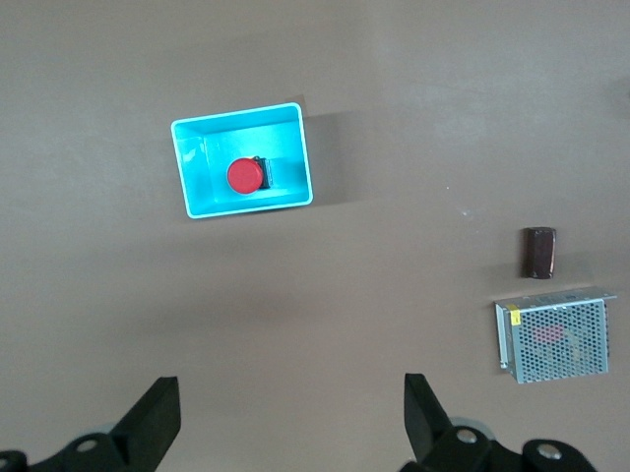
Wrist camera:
What's the 3D distance the bin seen at [237, 116] to the button seen at [244, 176]?
Options: 68 millimetres | 137 millimetres | 276 millimetres
68 millimetres
What gripper opening do I need for the button?
Options: 182 millimetres | 38 millimetres | 84 millimetres
38 millimetres
How far into the scene is the bin, counting from the camera?
Options: 424 millimetres | 230 millimetres | 125 millimetres
424 millimetres
